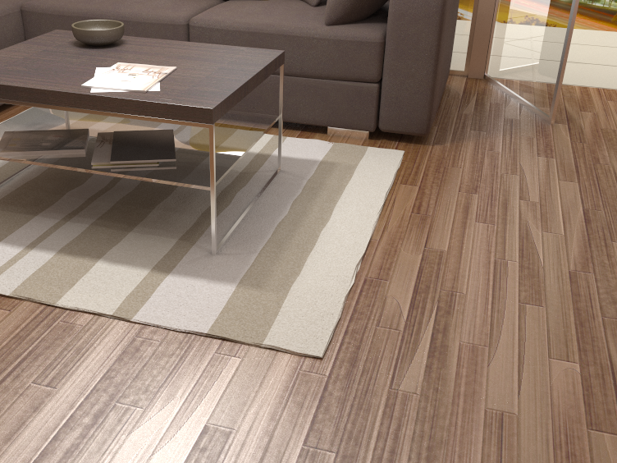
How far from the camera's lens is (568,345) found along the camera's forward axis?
7.37ft

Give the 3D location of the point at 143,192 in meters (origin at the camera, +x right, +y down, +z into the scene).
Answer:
(-0.70, -0.17, 3.07)

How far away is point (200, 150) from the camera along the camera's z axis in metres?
2.83

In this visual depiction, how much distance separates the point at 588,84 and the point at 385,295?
312cm

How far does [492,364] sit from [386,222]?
93 centimetres

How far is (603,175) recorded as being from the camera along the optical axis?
137 inches

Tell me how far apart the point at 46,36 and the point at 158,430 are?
2.10 metres

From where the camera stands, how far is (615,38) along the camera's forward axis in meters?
6.20

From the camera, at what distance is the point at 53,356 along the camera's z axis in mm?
2075

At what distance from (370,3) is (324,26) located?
0.26 metres

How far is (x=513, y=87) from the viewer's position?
14.9 ft

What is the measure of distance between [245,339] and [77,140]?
119 centimetres

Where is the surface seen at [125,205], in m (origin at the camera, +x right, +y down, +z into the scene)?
(-0.75, -0.11, 2.96)

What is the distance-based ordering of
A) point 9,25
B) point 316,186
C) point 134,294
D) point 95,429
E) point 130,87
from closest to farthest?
point 95,429
point 134,294
point 130,87
point 316,186
point 9,25

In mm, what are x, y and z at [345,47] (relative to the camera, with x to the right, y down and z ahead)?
(182, -903, 3580)

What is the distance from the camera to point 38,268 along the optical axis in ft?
8.18

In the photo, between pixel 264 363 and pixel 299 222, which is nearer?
pixel 264 363

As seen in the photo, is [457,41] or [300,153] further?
[457,41]

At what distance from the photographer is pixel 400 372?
2.09 m

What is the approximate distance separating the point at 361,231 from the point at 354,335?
69 centimetres

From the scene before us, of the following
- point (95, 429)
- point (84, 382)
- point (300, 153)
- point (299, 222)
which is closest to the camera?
point (95, 429)

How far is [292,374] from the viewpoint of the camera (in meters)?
2.06

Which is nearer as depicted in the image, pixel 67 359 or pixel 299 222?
pixel 67 359
